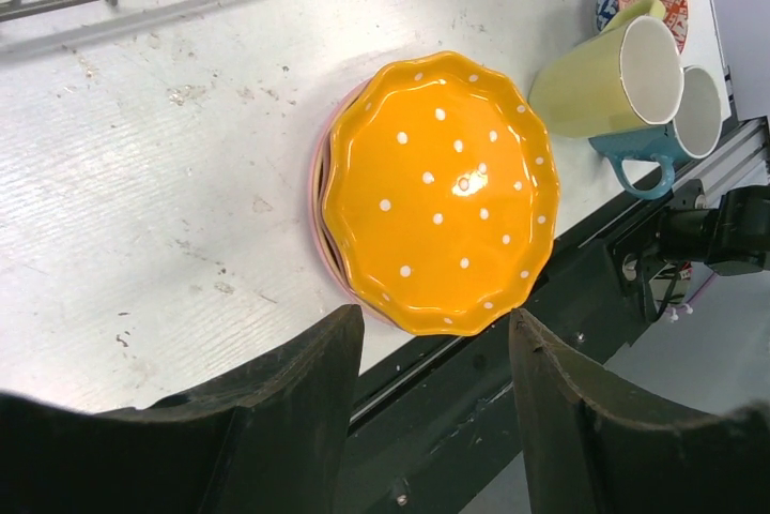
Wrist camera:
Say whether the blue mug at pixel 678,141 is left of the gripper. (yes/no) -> No.
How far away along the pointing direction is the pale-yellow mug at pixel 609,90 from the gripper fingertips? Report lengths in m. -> 0.239 metres.
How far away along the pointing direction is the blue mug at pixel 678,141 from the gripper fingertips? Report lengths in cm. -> 25.1 centimetres.
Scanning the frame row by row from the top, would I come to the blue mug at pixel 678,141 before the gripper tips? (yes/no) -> Yes.
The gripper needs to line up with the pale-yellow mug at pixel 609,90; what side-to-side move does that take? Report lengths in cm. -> Right 12.1 centimetres.
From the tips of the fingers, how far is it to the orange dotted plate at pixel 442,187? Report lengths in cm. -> 19.6 centimetres.
